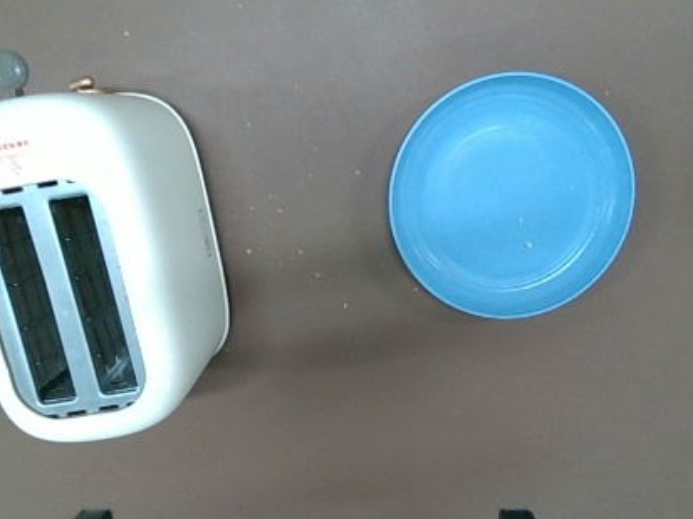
<question>Looking at this image, is the blue plate seen at (514, 177) too wide for a gripper whose fingers open to 400 mm? Write 1 for yes and 0 for no.</question>
<answer>0</answer>
<question>Toward the blue plate seen at (514, 177): must the toaster shift left or right in the frame?</question>
<answer>right</answer>
